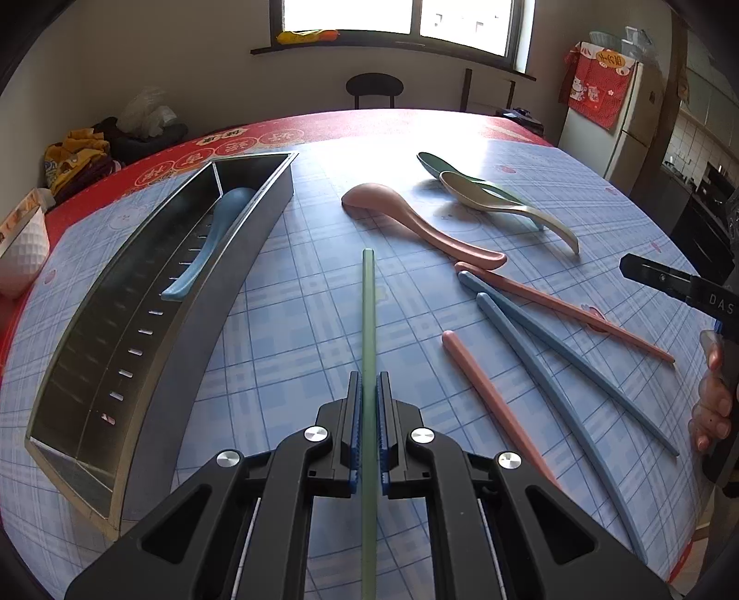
Can you tell if the point at (167,188) is more than 500 mm away from the camera?
No.
Can you tell if the point at (304,291) is more than 200 mm away from the camera?
No.
Can you tell if the point at (276,439) is more than 200 mm away from the camera?
No.
Can you tell if the point at (331,365) is more than 230 mm away from the camera?
No.
